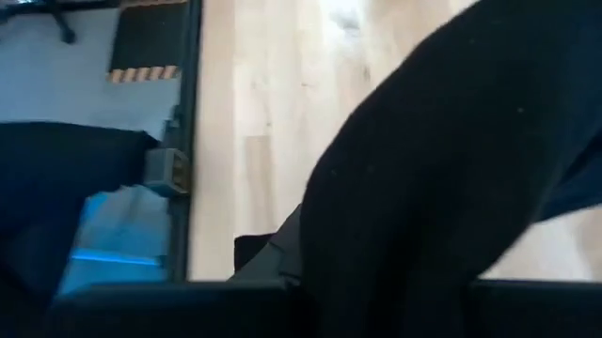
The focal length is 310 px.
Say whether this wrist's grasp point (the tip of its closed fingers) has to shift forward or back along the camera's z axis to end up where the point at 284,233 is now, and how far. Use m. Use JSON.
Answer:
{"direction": "back", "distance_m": 0.031}

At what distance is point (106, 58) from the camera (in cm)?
145.0

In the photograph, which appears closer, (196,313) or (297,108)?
(196,313)

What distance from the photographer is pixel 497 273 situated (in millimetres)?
318

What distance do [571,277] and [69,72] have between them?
1.867m

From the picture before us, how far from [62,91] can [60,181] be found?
138.0cm

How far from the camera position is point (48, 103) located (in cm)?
137.9

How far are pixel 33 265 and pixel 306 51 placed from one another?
1.388 ft

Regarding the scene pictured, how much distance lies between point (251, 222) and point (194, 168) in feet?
0.331

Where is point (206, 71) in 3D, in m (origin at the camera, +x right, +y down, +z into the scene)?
(-0.131, -0.137, 0.423)

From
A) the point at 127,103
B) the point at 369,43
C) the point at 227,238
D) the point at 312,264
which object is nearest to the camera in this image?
the point at 312,264

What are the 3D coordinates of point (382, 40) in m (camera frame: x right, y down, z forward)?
(0.114, -0.181, 0.425)

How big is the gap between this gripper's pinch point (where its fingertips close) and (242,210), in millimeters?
258

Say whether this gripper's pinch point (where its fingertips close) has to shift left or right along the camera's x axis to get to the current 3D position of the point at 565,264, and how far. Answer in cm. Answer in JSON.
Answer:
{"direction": "right", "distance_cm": 26.7}

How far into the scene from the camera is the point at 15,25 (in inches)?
61.05

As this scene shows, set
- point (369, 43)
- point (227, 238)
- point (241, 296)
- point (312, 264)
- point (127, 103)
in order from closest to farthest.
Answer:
point (241, 296)
point (312, 264)
point (227, 238)
point (369, 43)
point (127, 103)

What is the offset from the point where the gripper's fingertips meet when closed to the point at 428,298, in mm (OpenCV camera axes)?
(11, 3, -58)

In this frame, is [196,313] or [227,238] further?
[227,238]

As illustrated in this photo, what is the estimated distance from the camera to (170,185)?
0.346 meters

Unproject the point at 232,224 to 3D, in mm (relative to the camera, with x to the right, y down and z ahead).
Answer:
(-78, 62, 349)

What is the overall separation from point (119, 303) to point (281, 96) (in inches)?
15.17

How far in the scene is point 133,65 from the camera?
1.415 meters

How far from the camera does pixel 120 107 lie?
1357mm

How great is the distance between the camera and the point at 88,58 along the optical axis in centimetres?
145.6

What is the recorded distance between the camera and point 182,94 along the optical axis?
0.413 meters

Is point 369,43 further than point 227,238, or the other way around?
point 369,43

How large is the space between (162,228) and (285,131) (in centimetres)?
18.7
